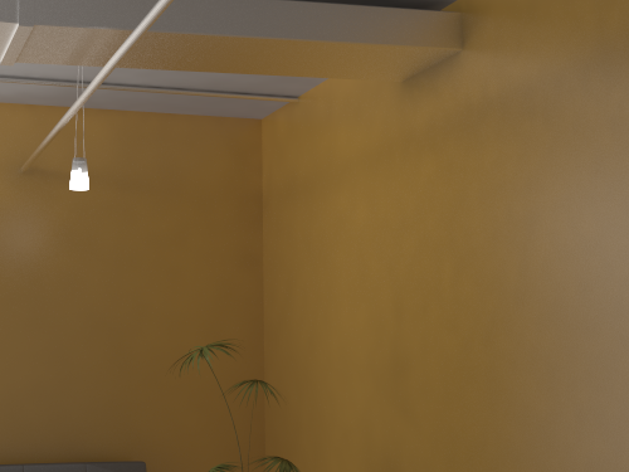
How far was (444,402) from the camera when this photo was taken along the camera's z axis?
28.5 feet

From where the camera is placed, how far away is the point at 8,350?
36.9 ft

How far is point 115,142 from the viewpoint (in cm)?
1194

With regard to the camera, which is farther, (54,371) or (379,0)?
(54,371)

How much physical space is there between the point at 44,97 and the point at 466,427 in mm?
5657

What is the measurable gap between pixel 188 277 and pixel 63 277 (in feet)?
4.50

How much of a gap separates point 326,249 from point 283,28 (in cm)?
327

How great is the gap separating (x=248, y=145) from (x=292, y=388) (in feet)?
9.25

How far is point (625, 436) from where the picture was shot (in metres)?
6.75

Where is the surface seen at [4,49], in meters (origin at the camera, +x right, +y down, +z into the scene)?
(-2.24, -1.35, 7.88)

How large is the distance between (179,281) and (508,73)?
5.19 m

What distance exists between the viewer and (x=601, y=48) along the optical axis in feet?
23.2

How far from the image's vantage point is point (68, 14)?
7.42 m

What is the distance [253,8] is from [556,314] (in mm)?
2959

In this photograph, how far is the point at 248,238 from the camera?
12416 millimetres

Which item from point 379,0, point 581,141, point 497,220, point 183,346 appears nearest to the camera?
point 581,141

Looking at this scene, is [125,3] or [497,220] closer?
[125,3]

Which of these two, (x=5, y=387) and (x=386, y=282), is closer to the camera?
(x=386, y=282)

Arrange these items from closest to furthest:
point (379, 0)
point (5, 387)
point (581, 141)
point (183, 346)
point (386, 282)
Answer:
point (581, 141), point (379, 0), point (386, 282), point (5, 387), point (183, 346)

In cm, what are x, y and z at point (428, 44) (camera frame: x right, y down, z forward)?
(84, -143, 848)

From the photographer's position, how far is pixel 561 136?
741 cm

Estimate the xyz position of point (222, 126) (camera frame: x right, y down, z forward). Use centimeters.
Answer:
(-103, -123, 1244)

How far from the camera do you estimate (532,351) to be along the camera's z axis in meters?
7.64
